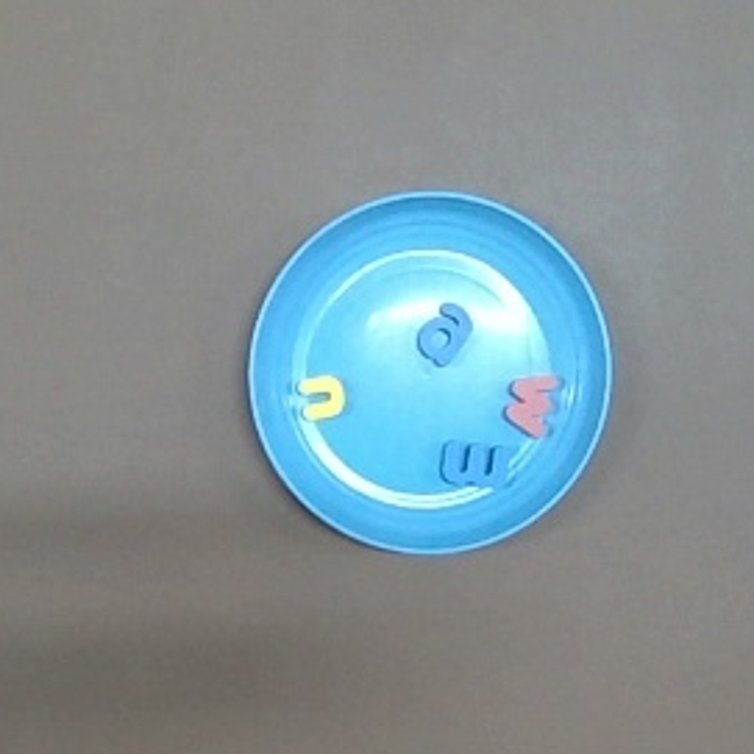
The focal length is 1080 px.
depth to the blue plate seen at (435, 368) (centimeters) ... 60
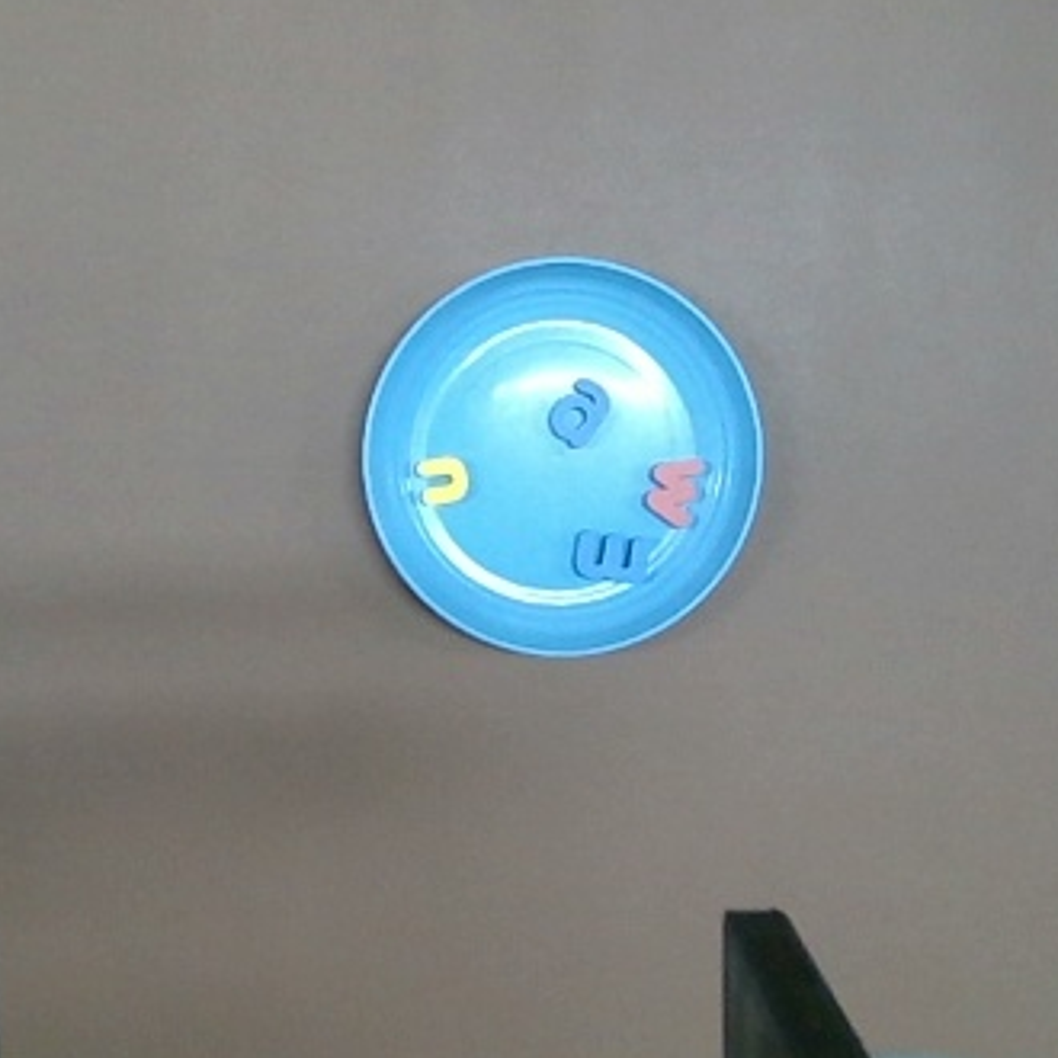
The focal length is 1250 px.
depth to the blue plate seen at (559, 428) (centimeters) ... 63
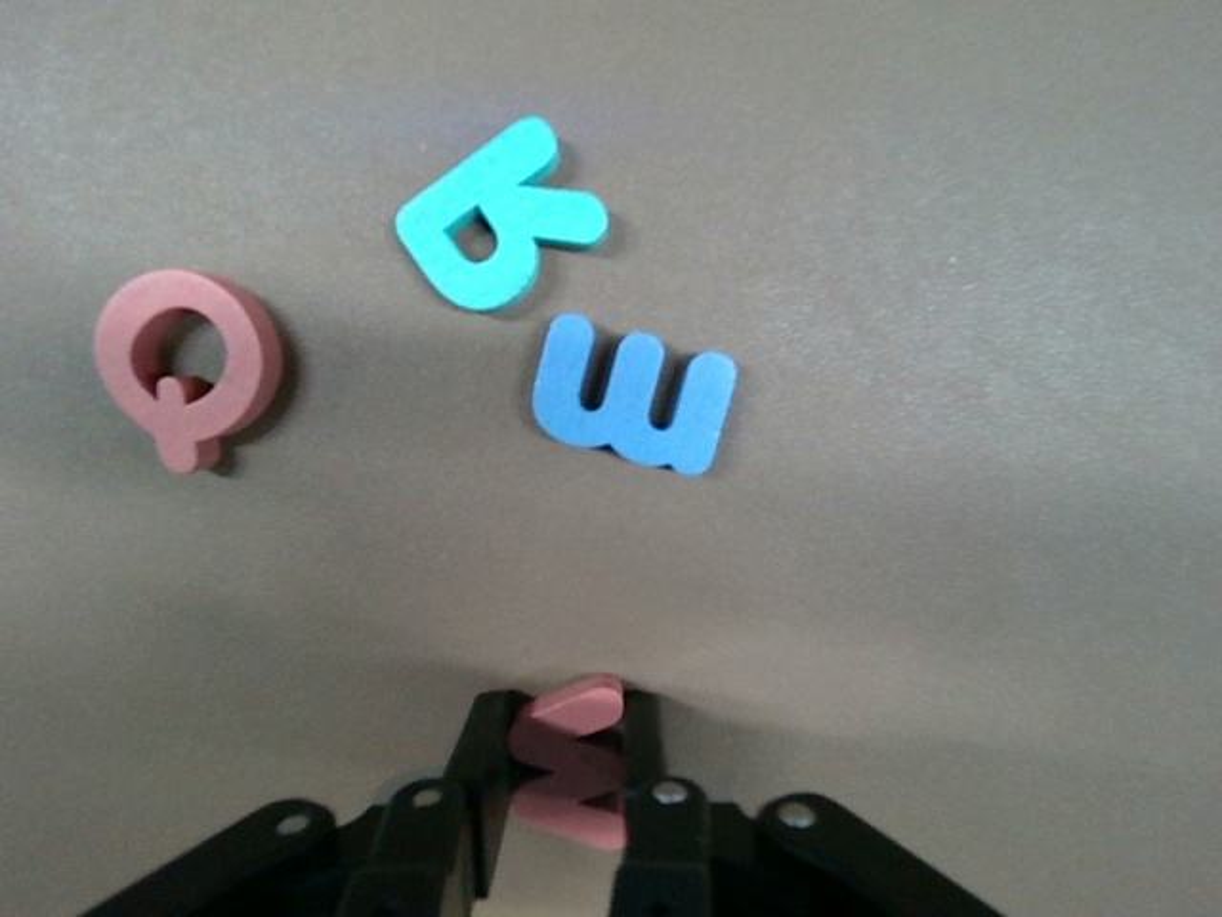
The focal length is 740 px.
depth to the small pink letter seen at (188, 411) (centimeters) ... 14
